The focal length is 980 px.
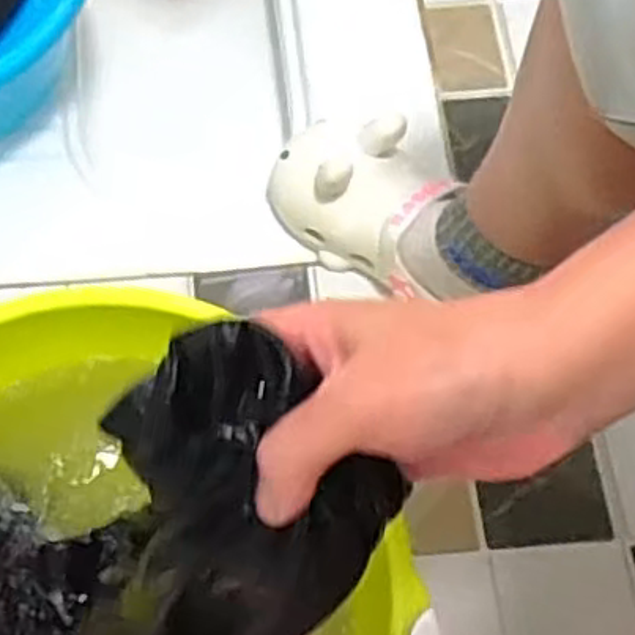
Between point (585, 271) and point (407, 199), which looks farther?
point (407, 199)

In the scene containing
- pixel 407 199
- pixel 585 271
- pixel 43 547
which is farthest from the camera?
pixel 407 199

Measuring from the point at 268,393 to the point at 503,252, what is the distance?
40.1 cm

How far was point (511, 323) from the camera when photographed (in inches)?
12.01

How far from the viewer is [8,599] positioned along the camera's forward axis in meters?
0.58

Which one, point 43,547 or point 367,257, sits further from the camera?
point 367,257

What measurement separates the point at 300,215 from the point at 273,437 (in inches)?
19.64

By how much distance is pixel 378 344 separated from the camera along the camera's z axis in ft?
1.02

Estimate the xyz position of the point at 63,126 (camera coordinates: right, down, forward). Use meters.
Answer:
(-0.226, -0.170, 0.860)

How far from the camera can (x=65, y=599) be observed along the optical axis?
58.4cm

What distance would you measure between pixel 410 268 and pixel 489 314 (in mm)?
445

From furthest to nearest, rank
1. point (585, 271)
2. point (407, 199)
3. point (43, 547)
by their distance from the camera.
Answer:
point (407, 199), point (43, 547), point (585, 271)

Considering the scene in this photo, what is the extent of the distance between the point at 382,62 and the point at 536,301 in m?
0.61

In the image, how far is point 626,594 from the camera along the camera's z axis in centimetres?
72.4

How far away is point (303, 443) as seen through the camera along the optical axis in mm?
302

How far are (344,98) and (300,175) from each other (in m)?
0.11

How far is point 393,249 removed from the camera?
0.75 m

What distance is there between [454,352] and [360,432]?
0.123 ft

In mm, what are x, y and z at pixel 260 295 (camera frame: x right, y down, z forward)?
(-47, -18, 804)

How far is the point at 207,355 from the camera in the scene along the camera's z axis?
1.054 ft

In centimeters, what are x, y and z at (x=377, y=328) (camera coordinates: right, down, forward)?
(1.9, 0.4, 31.5)

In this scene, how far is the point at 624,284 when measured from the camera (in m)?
0.30
